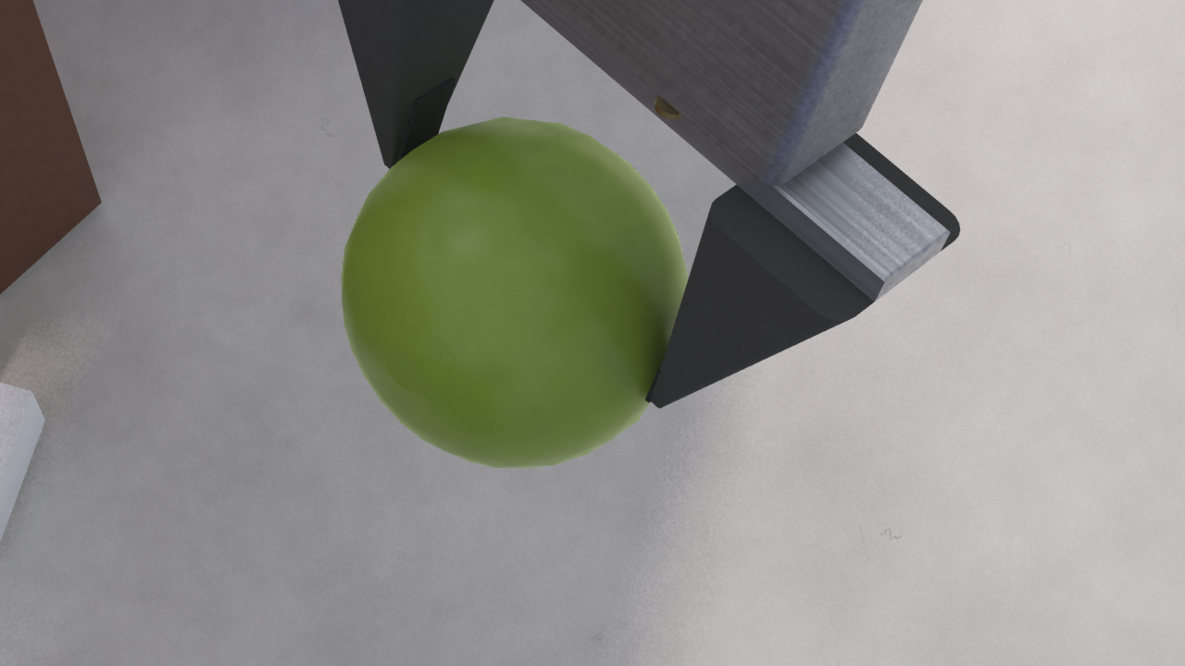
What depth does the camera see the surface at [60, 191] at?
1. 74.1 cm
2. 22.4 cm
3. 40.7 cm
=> 1
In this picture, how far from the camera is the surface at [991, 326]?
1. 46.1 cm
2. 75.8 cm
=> 2
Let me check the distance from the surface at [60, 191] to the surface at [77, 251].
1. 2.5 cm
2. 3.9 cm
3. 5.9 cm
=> 1
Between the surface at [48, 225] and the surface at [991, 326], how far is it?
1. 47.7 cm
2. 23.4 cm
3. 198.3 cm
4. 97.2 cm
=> 2
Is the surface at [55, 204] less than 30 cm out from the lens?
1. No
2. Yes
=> 1
